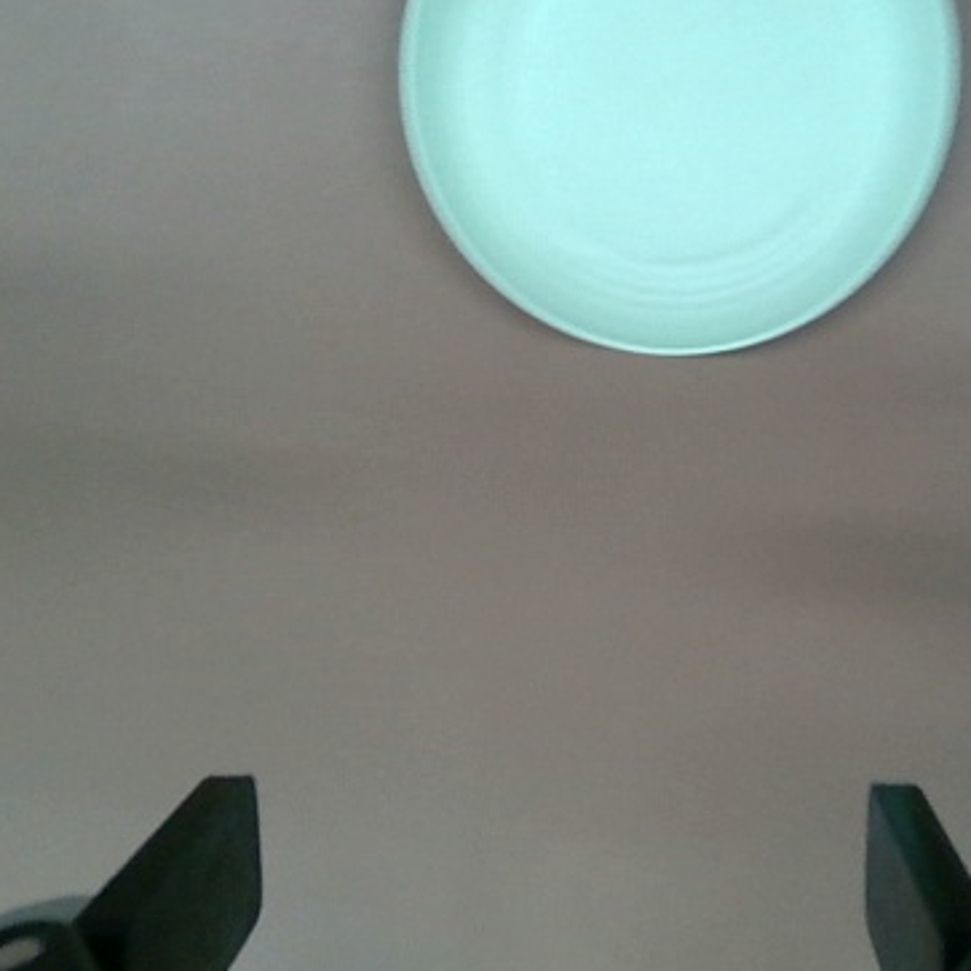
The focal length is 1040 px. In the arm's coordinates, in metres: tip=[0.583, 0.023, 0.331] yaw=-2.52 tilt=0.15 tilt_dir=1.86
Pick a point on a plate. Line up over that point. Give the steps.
Plate: at (683, 38)
Spot straight below the gripper: (643, 381)
Gap right in the image ≈ 0.019 m
Gap up in the image ≈ 0.149 m
Image right, in the arm's axes = (cos(yaw), sin(yaw)) = (cos(-2.52), sin(-2.52)) = (-0.813, -0.582)
Image up, in the arm's axes = (-sin(yaw), cos(yaw)) = (0.582, -0.813)
Move = gap right · image right + gap up · image up = 0.019 · (-0.813, -0.582) + 0.149 · (0.582, -0.813) = (0.071, -0.132) m
Target = tip + move = (0.583, 0.023) + (0.071, -0.132) = (0.654, -0.109) m
Distance to move = √(0.071² + (-0.132)²) = 0.150 m
Lined up to begin with (within 0.02 m)? 0.150 ≥ 0.02, so no
